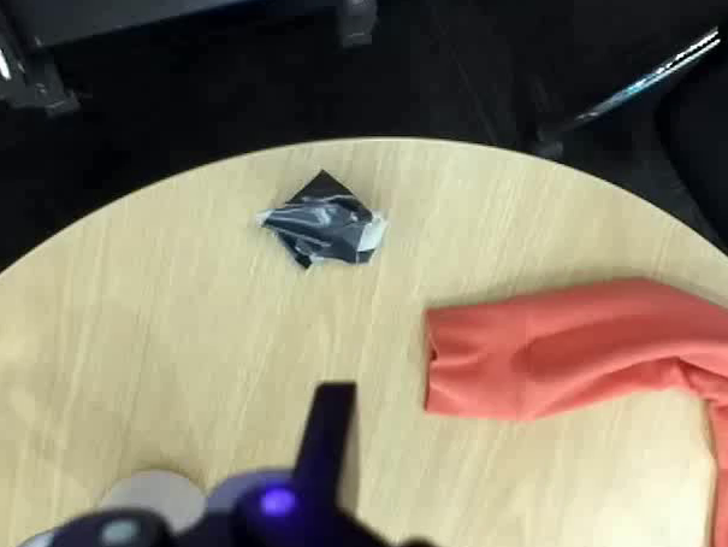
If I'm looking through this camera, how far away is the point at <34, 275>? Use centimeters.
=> 66.6 cm
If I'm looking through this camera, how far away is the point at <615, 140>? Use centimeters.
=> 147.2 cm
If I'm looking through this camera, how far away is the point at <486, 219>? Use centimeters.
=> 69.7 cm
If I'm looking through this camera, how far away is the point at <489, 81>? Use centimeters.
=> 144.7 cm
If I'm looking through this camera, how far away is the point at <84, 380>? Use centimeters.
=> 68.0 cm
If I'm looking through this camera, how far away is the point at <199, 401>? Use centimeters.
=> 69.2 cm
